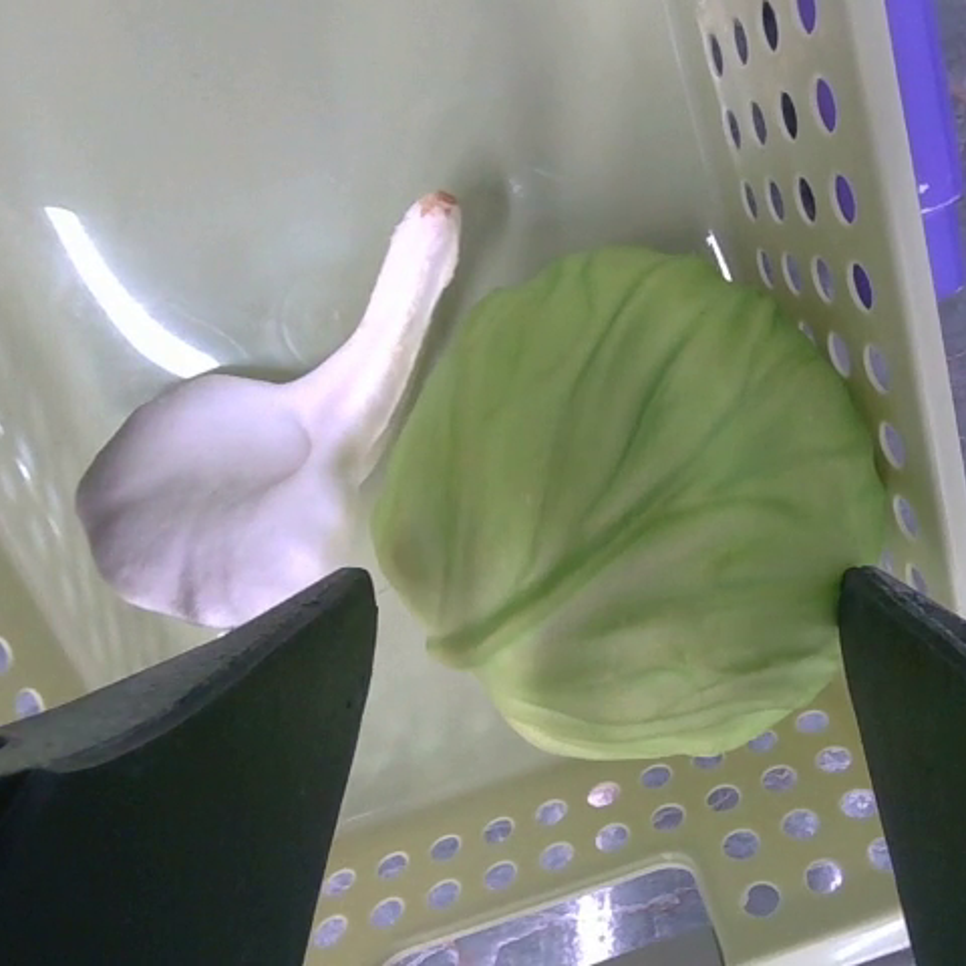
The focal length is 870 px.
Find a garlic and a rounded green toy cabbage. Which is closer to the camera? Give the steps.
Garlic: at (220, 494), depth ≈ 18.2 cm
Rounded green toy cabbage: at (628, 518), depth ≈ 13.9 cm
Comparison: 13.9 < 18.2
Closer to the camera: rounded green toy cabbage
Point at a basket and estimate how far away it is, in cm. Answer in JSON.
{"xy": [232, 135], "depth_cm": 18.9}
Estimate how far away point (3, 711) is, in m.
0.191
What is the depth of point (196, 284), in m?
0.197
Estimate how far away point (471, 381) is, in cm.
15.2
